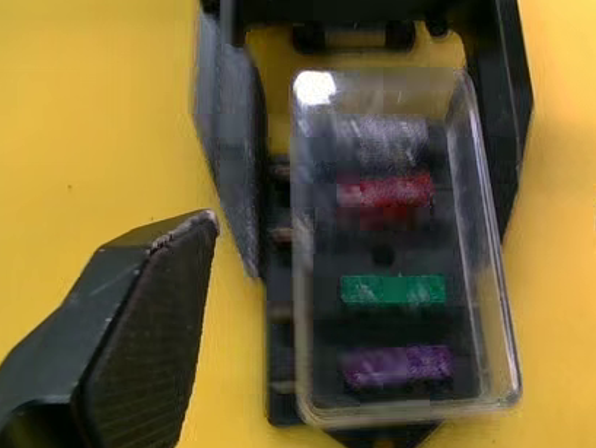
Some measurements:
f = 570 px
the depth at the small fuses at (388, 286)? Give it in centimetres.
Roughly 12.0 centimetres.

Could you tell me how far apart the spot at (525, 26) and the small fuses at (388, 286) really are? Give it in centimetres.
Roughly 10.8 centimetres.

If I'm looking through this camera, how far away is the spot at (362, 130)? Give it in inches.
Roughly 5.4 inches.

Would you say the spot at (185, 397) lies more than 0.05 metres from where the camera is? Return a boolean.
True

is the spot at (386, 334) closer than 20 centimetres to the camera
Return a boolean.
True

